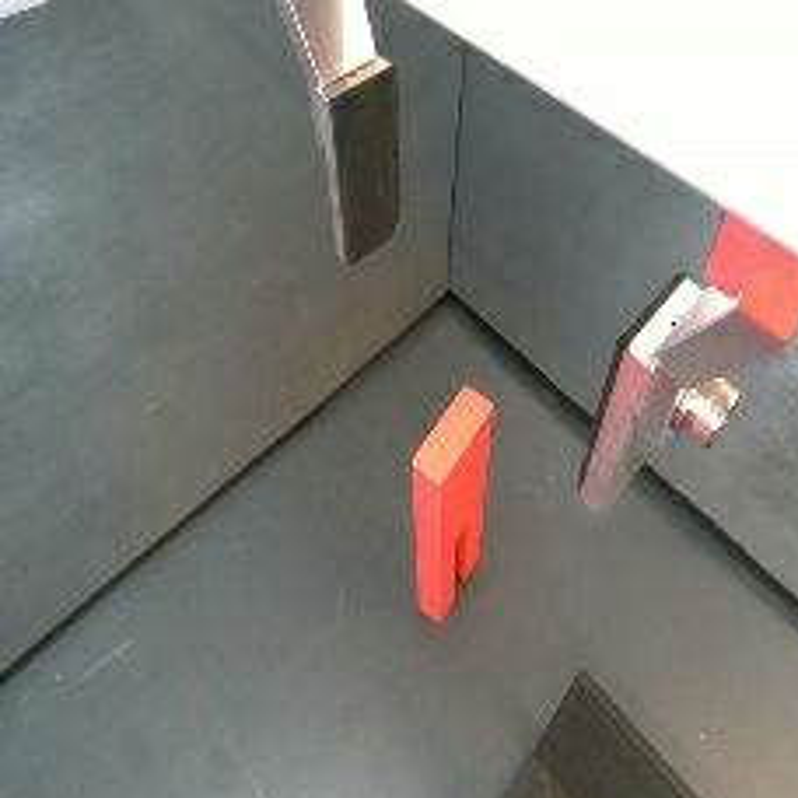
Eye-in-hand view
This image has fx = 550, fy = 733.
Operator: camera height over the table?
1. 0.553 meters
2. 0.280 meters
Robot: 2
